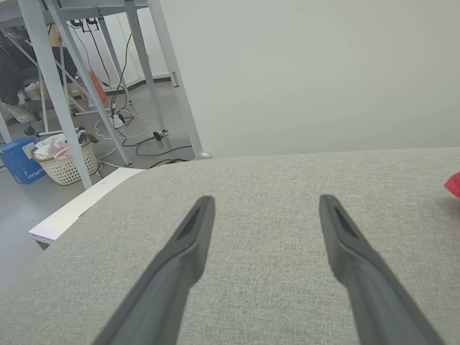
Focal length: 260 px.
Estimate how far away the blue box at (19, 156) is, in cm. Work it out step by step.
Actual size ≈ 21.4 cm
Endpoints: (12, 141), (31, 182)
Size in the image = √((31 − 12)² + (182 − 141)²) = 45 px
Depth = focal length × actual size ÷ size in the image = 260 × 21.4 ÷ 45 = 123.6 cm
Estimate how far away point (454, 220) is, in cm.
23.1
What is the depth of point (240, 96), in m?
0.60
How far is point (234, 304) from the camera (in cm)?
20.0
